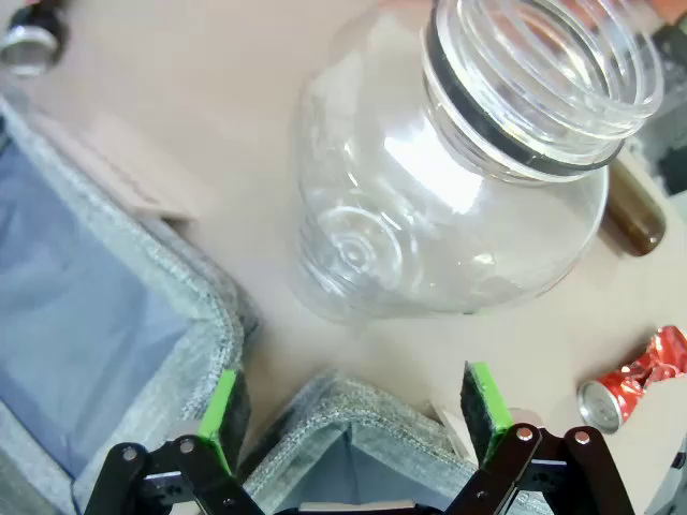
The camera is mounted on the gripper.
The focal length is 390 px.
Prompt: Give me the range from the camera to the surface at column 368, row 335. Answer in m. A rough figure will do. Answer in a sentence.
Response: The camera depth at the surface at column 368, row 335 is 0.26 m.

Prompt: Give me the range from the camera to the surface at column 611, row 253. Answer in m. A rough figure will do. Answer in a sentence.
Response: The camera depth at the surface at column 611, row 253 is 0.30 m.

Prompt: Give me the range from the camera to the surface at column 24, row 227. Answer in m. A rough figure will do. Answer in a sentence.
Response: The camera depth at the surface at column 24, row 227 is 0.22 m.

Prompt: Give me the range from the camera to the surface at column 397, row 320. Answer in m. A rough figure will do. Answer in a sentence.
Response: The camera depth at the surface at column 397, row 320 is 0.26 m.

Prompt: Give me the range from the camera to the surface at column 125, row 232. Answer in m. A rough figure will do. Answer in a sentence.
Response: The camera depth at the surface at column 125, row 232 is 0.15 m.

